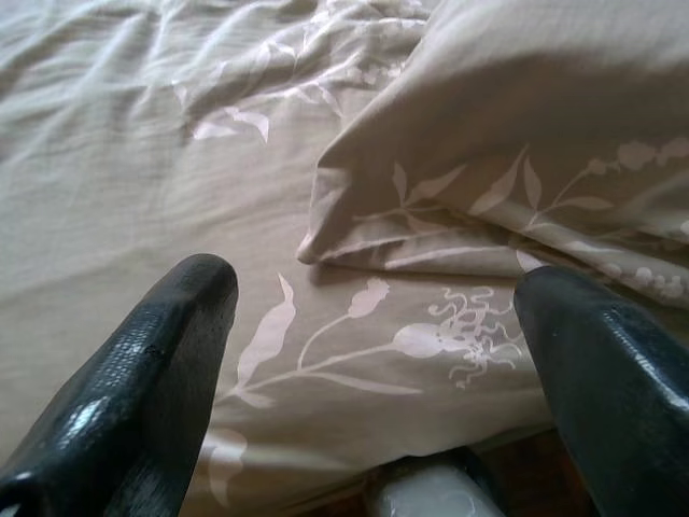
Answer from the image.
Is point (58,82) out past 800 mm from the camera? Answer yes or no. No
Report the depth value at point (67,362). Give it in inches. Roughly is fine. 10
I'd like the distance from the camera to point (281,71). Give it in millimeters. 346
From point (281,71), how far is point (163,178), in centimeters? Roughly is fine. 13
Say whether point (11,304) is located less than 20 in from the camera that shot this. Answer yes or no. Yes
